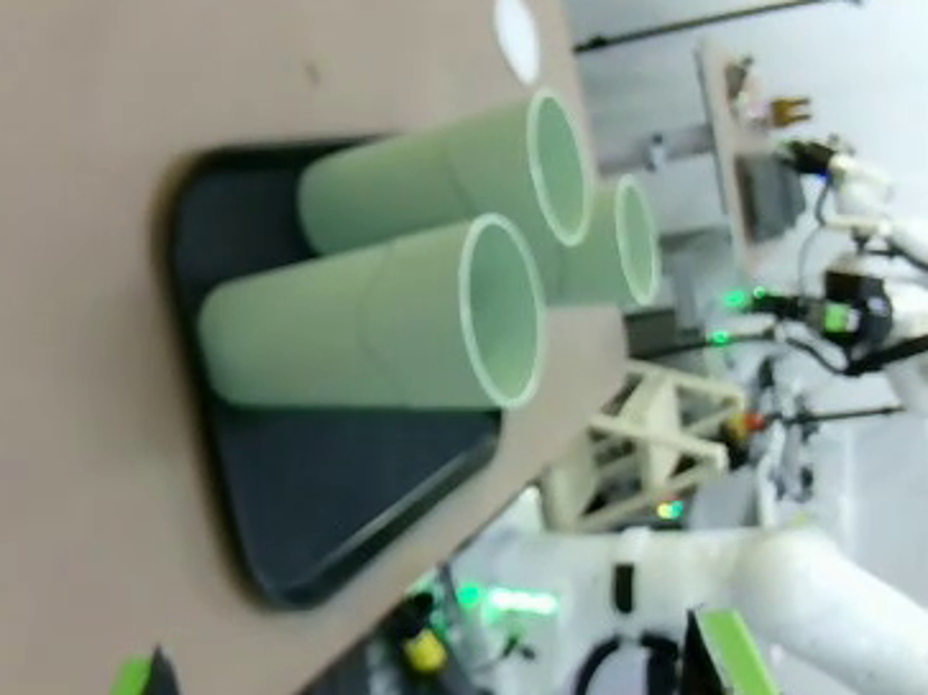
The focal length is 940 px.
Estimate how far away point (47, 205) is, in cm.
40.4
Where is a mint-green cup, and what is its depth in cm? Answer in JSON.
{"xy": [425, 320], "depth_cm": 39.0}
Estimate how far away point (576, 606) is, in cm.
97.4
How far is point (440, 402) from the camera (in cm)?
40.9
